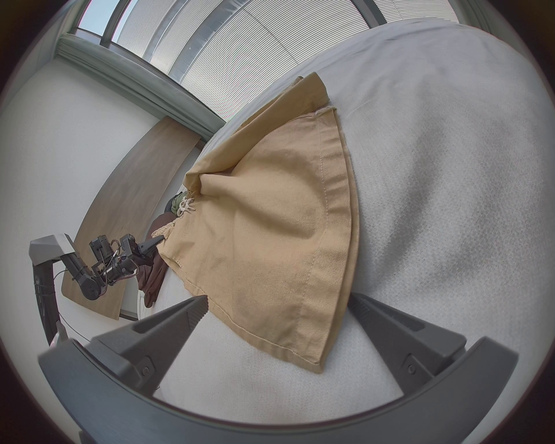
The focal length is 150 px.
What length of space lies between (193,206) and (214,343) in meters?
0.301

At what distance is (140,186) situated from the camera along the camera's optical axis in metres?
0.751

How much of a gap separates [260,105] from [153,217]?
2.948 feet

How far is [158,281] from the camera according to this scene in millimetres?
341

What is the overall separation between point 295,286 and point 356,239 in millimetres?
47

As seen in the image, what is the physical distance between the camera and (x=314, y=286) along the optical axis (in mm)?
83

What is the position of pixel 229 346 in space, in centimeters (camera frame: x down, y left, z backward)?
(11.2, 4.3, -10.7)

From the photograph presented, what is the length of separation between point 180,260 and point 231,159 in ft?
0.715

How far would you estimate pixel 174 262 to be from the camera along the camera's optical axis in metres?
0.274

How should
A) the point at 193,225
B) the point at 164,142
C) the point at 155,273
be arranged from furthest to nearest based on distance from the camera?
the point at 164,142, the point at 155,273, the point at 193,225

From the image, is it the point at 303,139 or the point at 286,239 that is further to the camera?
the point at 303,139

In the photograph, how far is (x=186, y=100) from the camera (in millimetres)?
856

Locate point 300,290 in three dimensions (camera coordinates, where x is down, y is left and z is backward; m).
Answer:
(0.042, -0.014, -0.087)

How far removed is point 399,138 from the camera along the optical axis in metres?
0.082

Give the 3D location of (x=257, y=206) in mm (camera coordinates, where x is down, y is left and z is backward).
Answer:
(-15, 19, -144)

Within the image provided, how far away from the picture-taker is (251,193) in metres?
0.156

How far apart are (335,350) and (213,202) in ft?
0.874

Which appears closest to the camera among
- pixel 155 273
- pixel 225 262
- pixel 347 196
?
pixel 347 196

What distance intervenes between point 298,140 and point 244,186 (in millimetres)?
80

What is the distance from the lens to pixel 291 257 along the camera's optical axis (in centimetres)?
10.4

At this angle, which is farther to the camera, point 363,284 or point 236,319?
point 236,319

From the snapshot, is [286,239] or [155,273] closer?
[286,239]

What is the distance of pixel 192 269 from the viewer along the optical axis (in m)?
0.221
